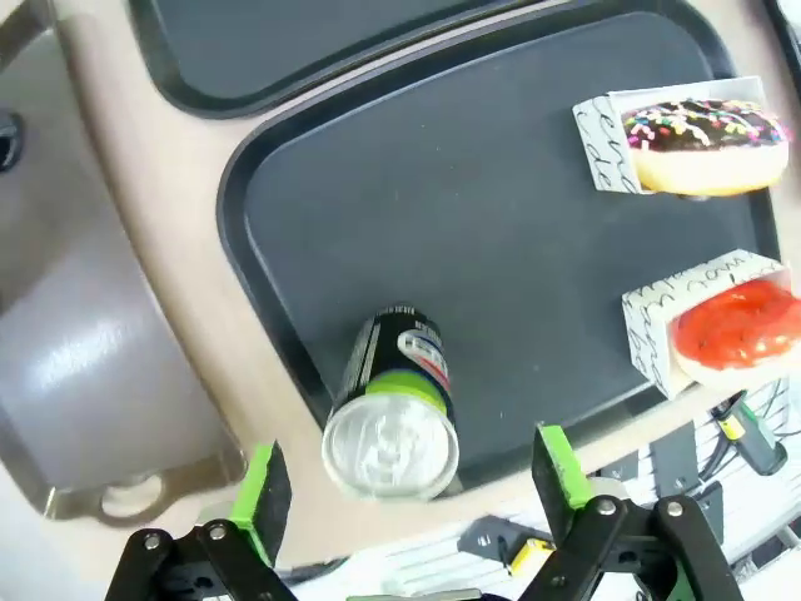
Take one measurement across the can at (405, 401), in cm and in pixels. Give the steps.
Real span ≈ 4.6 cm
Endpoints: (334, 401), (451, 401)
Apparent span = 451 − 334 = 117 px
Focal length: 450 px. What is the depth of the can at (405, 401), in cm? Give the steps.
Depth = focal length × real span ÷ apparent span = 450 × 4.6 ÷ 117 = 17.7 cm
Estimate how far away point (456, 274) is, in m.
0.264
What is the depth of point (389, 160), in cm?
24.2
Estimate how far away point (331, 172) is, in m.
0.243
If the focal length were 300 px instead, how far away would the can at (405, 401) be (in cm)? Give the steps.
Depth = focal length × real span ÷ apparent span = 300 × 4.6 ÷ 117 = 11.8 cm
